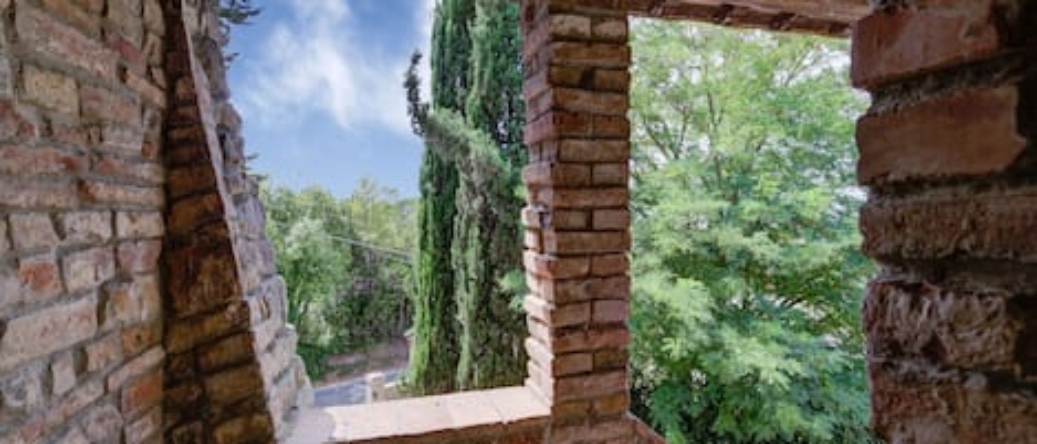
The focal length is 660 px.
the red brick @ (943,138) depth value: 831mm.
